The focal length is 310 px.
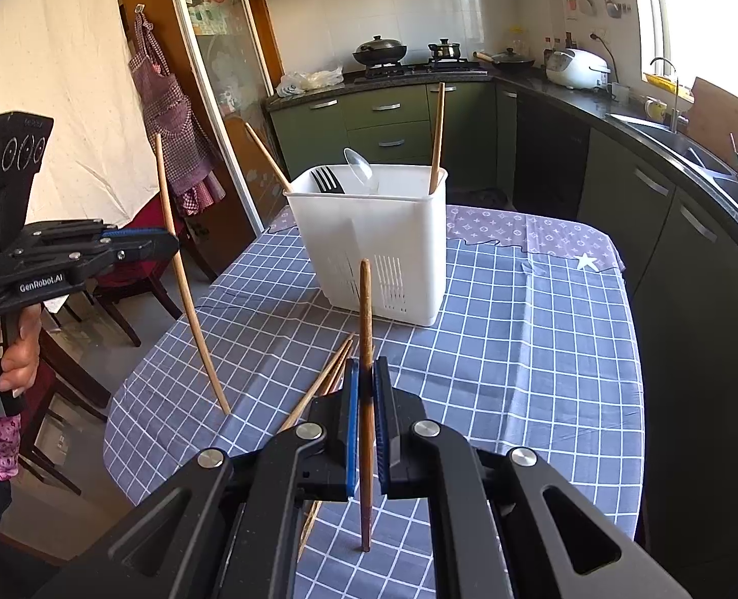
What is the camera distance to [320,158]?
67.05 inches

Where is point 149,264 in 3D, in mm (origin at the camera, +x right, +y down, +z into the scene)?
(-962, -151, 1125)

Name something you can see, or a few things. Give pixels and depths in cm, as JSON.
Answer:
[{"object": "checked counter", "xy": [541, 366], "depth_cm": 27.5}, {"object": "utensil holder", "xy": [389, 244], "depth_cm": 26.6}, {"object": "darker chopstick", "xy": [366, 346], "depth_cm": 13.1}]

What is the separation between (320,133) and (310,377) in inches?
64.52

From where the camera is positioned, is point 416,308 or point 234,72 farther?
point 234,72

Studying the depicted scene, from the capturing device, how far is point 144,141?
91.3 centimetres

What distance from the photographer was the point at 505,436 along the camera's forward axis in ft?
0.77

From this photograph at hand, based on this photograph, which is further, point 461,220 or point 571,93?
point 571,93

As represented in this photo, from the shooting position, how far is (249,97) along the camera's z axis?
129.1 cm

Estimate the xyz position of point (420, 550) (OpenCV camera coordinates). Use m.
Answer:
(0.042, 0.194, 0.182)

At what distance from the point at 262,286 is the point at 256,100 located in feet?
4.85

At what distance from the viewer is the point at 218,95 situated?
1.00 m

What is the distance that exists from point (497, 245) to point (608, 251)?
18.2 cm

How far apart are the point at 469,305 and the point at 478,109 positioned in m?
1.61

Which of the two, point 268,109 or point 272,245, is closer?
point 272,245

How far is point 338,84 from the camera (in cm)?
151.4

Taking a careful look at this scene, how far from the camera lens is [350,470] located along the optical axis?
0.236ft

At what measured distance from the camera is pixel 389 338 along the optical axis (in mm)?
334
